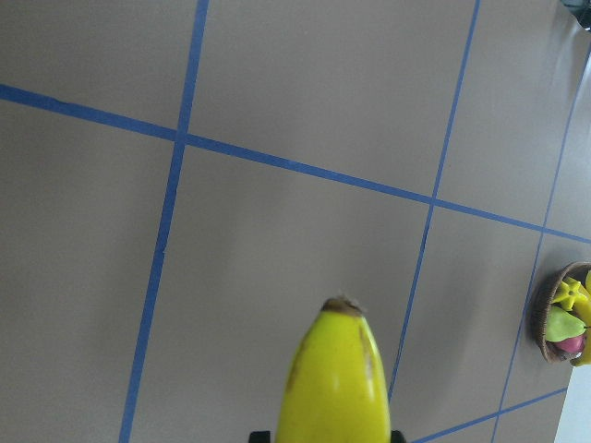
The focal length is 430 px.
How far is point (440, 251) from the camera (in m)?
0.66
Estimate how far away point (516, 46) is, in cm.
68.8
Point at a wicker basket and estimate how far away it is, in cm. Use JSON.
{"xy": [577, 269], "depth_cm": 97.3}
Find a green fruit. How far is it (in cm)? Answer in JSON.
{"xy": [563, 327], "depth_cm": 91.2}
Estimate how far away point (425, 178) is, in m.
0.60
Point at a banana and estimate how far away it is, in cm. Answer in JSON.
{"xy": [335, 399], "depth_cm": 14.2}
